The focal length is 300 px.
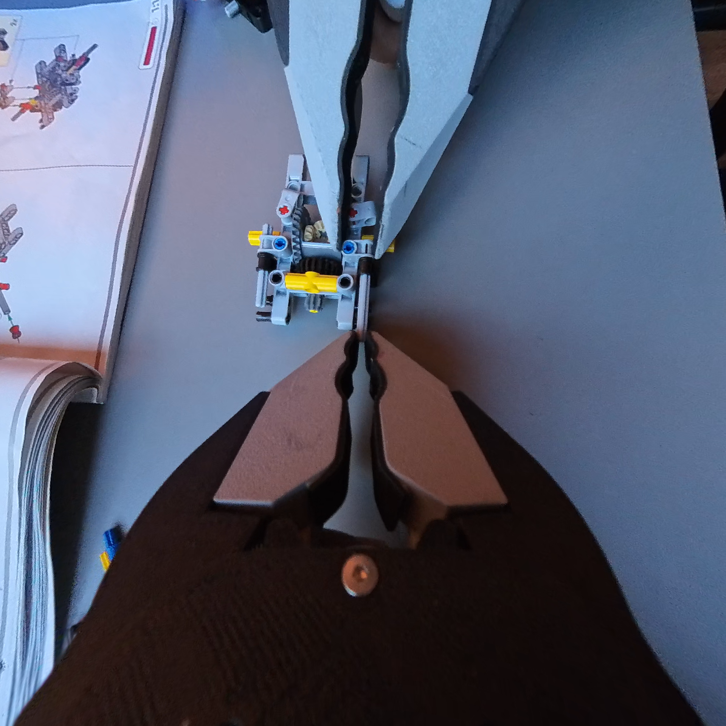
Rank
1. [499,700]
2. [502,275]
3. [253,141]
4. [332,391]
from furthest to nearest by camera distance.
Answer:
[253,141] → [502,275] → [332,391] → [499,700]

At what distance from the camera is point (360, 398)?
14.9 centimetres

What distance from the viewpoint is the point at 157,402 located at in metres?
0.158

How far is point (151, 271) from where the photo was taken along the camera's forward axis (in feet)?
0.568

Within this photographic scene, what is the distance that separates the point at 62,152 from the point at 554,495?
0.303 metres

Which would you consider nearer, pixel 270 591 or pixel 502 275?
pixel 270 591

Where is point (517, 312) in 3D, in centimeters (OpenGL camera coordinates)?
(7.6, 2.5, -15.0)

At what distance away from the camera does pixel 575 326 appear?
0.146 meters

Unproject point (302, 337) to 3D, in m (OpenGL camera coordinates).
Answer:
(-0.031, 0.013, -0.158)

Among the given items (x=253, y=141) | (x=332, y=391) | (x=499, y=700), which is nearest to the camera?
(x=499, y=700)

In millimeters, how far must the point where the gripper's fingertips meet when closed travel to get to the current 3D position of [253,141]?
138

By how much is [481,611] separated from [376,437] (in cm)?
4.2

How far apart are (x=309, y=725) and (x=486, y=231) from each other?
0.593ft

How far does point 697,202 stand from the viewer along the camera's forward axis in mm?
152

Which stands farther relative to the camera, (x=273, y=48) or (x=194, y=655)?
(x=273, y=48)

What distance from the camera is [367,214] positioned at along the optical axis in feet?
0.462

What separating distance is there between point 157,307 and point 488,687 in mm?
197

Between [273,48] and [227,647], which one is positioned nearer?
[227,647]

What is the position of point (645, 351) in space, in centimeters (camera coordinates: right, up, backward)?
(13.1, 0.5, -14.1)

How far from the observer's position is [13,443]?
0.127m

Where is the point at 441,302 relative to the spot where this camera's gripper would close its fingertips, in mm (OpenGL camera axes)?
(40, 16, -2)

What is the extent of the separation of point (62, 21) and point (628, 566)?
46.0cm

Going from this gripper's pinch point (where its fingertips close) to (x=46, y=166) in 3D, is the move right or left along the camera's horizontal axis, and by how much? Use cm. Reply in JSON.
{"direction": "left", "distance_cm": 19.4}

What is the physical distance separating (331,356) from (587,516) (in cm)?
12.9

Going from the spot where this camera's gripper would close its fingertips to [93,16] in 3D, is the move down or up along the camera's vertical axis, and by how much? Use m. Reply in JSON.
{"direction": "up", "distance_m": 0.223}

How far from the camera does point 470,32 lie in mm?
98

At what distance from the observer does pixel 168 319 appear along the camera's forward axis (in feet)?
0.546
